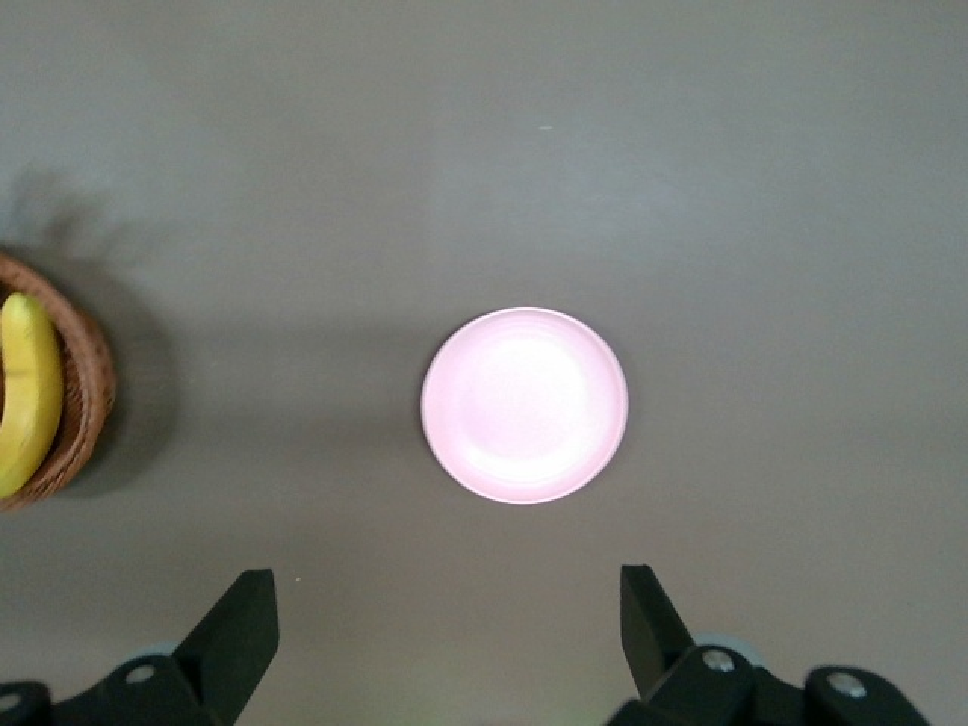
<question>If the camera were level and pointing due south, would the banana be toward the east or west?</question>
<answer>east</answer>
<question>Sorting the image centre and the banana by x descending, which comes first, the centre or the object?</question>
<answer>the centre</answer>
